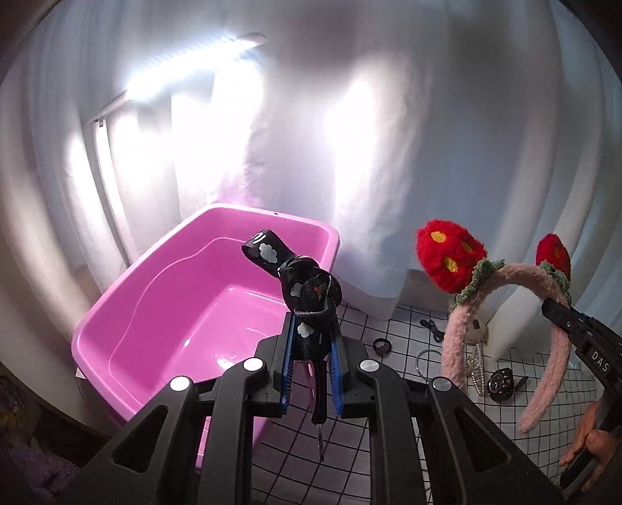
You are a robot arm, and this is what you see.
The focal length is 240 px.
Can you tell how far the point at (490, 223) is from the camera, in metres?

roughly 0.335 metres

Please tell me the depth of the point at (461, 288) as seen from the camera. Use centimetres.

roughly 15.8 centimetres

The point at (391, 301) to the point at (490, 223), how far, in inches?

roughly 9.5 inches

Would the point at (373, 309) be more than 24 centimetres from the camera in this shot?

yes

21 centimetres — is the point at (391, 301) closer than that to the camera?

no

